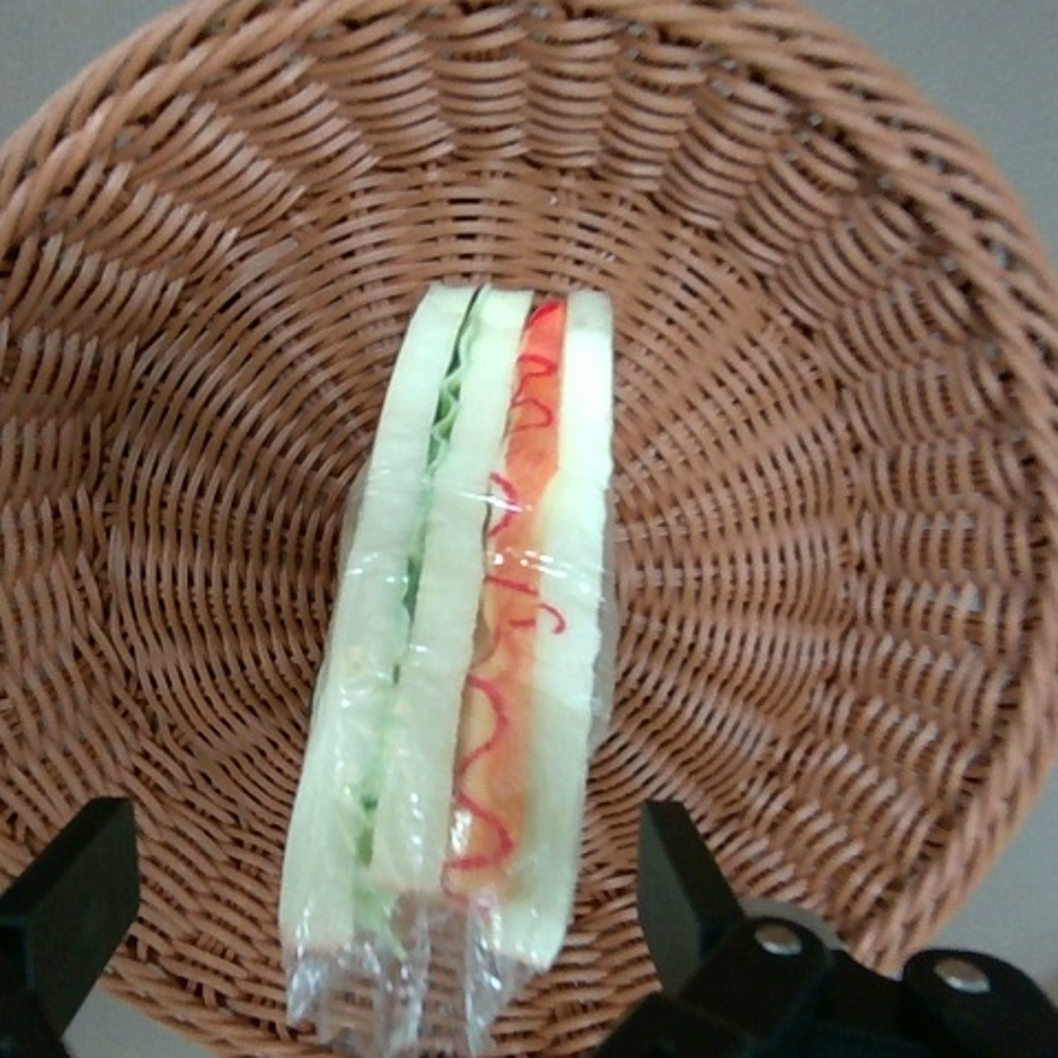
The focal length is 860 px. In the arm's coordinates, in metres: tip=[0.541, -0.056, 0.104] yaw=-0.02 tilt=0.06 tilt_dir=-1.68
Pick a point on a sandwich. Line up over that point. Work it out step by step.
Sandwich: pixel (466, 664)
Where the gripper would land: (394, 814)
Error right in the image ≈ 0.013 m
Error up in the image ≈ 0.029 m
Image right, in the arm's axes = (cos(yaw), sin(yaw)) = (cos(-0.02), sin(-0.02)) = (1.000, -0.020)
Image up, in the arm's axes = (-sin(yaw), cos(yaw)) = (0.020, 1.000)
Move = error right × image right + error up × image up = 0.013 × (1.000, -0.020) + 0.029 × (0.020, 1.000) = (0.014, 0.029) m
Goal = tip + move = (0.541, -0.056) + (0.014, 0.029) = (0.555, -0.027) m
Distance to move = √(0.014² + 0.029²) = 0.032 m
Lined up to begin with (within 0.02 m)? 0.032 ≥ 0.02, so no
